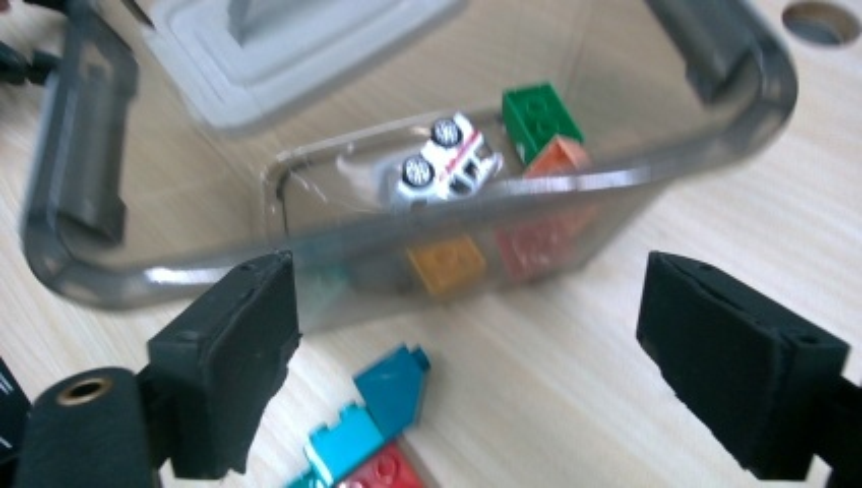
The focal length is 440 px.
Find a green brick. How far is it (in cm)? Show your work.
Position in the image: (537, 118)
Edges: (509, 131), (563, 107)
Apparent size = √((563 - 509)² + (131 - 107)²) = 59 px
Real size ≈ 3.5 cm
Distance = focal length × real size / apparent size = 440 × 3.5 / 59 = 26.1 cm
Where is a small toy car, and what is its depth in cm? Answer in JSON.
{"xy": [448, 171], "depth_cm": 23.1}
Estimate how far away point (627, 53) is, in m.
0.20
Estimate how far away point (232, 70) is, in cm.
32.4
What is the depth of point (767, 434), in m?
0.07
